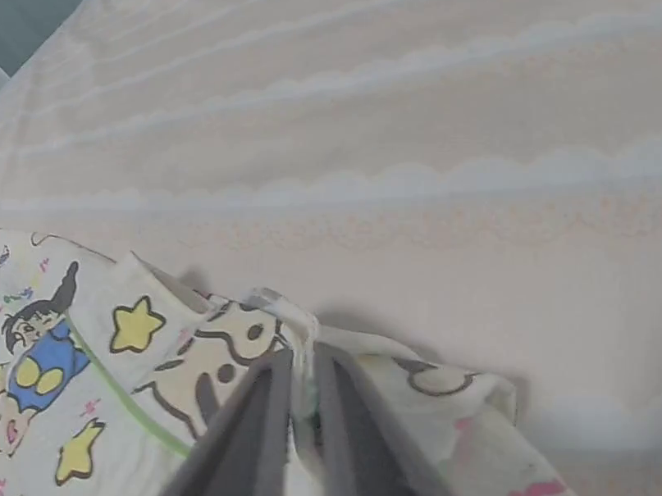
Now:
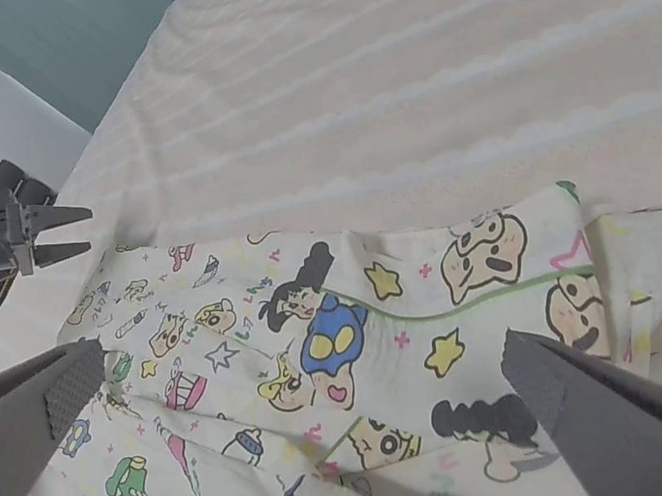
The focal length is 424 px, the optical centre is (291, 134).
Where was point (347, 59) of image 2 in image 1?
[207, 50]
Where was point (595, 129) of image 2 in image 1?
[420, 201]
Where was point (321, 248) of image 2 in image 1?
[73, 269]
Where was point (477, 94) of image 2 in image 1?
[303, 118]
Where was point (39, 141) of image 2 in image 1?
out of view
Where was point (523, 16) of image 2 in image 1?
[395, 30]
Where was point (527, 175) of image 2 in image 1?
[312, 243]
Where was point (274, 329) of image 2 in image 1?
[9, 347]
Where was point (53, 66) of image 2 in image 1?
out of view
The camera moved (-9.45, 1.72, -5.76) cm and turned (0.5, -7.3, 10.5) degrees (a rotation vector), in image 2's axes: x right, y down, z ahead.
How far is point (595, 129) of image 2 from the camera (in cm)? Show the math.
Same point in image 1: (420, 201)
Lens distortion: too large to triangulate
Depth by eye ≈ 19.9 cm
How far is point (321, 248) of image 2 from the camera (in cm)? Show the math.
Same point in image 1: (73, 269)
Lens distortion: too large to triangulate
Depth by eye ≈ 28.4 cm
